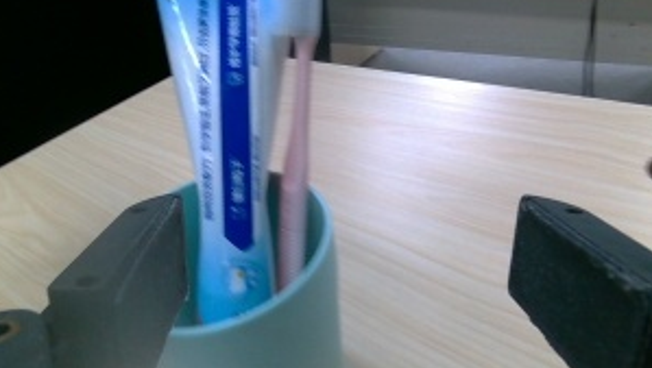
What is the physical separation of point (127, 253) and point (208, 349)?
3.28 inches

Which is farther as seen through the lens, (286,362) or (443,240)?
(443,240)

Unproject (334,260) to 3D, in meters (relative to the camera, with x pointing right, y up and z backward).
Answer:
(0.003, -0.028, -0.173)

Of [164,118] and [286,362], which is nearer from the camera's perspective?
[286,362]

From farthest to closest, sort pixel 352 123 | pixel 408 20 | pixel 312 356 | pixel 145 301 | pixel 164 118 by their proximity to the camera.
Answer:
pixel 408 20 > pixel 164 118 > pixel 352 123 > pixel 312 356 > pixel 145 301

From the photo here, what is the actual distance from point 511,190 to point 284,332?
22.2 cm

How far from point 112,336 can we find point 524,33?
149.2cm

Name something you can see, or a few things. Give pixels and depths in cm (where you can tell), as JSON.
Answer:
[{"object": "mug", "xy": [267, 366], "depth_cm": 16.0}, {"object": "pink toothbrush", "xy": [295, 129]}, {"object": "tube", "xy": [221, 96], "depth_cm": 15.8}]

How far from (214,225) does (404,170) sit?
219 mm

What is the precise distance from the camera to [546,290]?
0.09m

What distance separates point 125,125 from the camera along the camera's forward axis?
51.1cm

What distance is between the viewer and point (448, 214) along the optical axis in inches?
12.37

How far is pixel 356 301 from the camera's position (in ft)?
0.87

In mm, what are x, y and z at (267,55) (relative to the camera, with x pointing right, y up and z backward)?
(-20, 44, -161)

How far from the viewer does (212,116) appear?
0.16 meters

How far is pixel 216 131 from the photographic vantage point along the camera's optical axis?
160 millimetres

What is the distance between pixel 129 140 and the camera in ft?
1.56

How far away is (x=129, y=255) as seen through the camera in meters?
0.07
